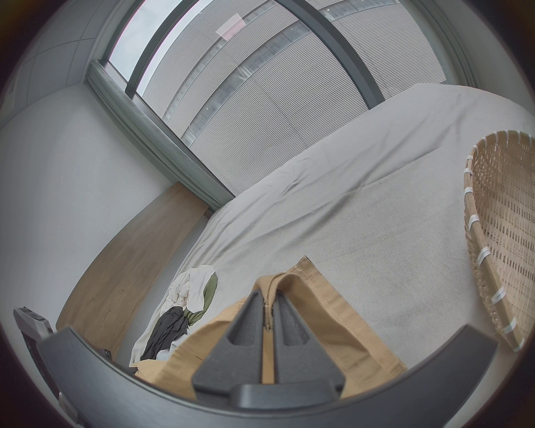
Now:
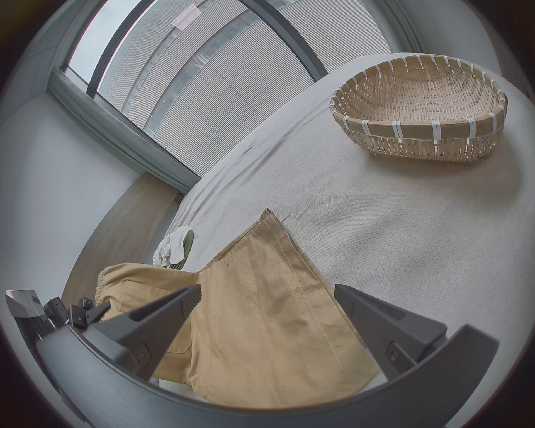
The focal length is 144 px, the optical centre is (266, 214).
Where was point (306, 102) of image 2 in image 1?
[370, 137]
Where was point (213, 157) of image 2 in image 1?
[249, 177]
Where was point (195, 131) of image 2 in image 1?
[233, 147]
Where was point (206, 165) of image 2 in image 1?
[241, 184]
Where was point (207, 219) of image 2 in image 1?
[235, 272]
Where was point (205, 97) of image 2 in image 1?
[247, 113]
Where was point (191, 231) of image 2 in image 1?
[215, 277]
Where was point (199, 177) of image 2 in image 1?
[232, 196]
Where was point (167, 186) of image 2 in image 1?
[198, 200]
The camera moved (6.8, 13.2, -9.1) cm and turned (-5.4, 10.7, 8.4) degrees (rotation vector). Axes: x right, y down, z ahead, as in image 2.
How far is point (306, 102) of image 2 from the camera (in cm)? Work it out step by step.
Match in image 1: (370, 137)
Lens distortion: too large to triangulate
Estimated depth: about 52.7 cm
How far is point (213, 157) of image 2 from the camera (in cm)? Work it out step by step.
Match in image 1: (249, 177)
Lens distortion: small
Corrected for the turn = (249, 177) rotated by (5.4, -10.7, -8.4) degrees = (213, 165)
Disparity in y = 165 - 157 = 8 px, too small to triangulate
Estimated depth: about 119.2 cm
